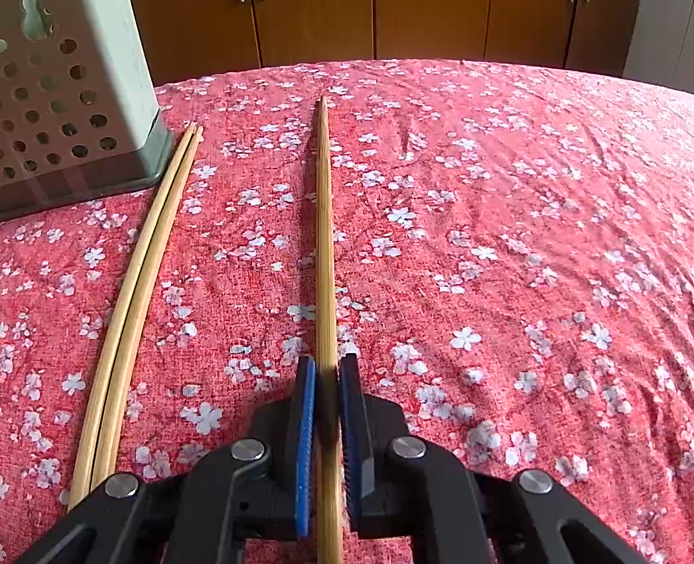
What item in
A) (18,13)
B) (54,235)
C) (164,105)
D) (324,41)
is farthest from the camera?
(324,41)

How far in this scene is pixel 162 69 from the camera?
1113 millimetres

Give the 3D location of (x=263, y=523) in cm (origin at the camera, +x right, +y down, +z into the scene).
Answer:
(-1.5, 4.5, 6.5)

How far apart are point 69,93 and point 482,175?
210 millimetres

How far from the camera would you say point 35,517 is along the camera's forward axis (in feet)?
0.30

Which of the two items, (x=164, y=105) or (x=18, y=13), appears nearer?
(x=18, y=13)

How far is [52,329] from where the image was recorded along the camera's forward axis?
5.57 inches

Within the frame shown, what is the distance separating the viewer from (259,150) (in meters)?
0.21

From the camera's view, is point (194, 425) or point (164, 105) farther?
point (164, 105)

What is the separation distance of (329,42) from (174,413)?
1335mm

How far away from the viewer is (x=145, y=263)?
0.516 ft

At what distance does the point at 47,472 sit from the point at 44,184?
160 mm

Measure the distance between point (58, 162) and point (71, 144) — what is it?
17mm

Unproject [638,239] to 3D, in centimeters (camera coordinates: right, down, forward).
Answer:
(14.9, -2.0, 17.0)

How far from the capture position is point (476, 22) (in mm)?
1167

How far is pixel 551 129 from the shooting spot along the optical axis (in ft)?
0.76

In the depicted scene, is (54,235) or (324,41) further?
(324,41)

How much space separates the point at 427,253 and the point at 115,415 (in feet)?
0.44

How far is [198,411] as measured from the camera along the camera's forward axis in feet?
0.41

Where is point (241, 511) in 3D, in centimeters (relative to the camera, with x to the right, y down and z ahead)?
(-1.9, 4.3, 6.6)

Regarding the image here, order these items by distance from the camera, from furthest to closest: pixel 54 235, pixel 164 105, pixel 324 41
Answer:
1. pixel 324 41
2. pixel 164 105
3. pixel 54 235

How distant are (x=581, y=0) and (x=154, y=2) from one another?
1.51 m

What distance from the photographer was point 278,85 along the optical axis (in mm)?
265
